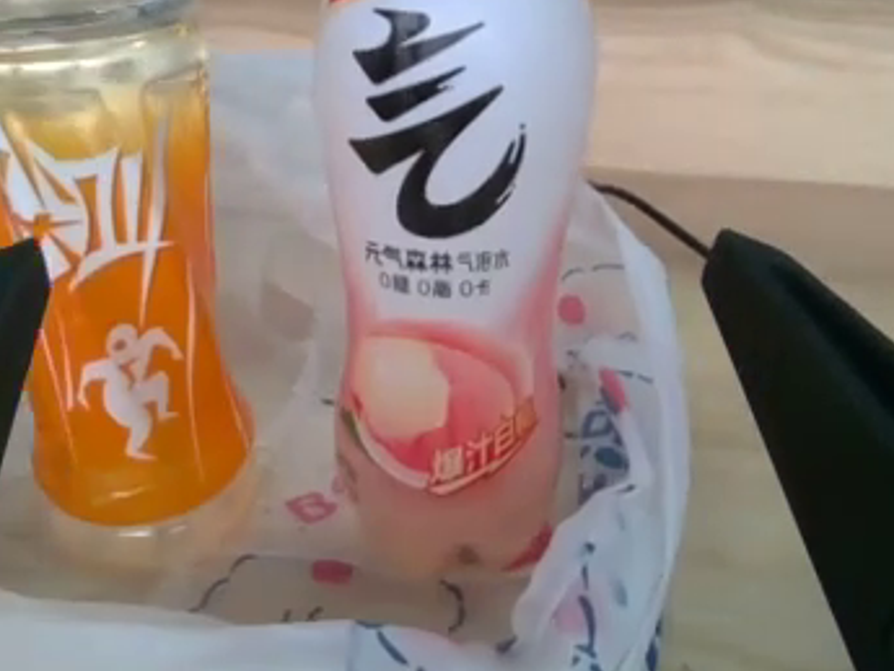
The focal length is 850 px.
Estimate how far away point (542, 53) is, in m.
0.175
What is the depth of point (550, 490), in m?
0.236
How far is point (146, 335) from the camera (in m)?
0.229
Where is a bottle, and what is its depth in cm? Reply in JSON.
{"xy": [454, 66], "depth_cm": 17.3}
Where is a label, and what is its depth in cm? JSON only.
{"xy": [91, 169], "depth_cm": 20.2}
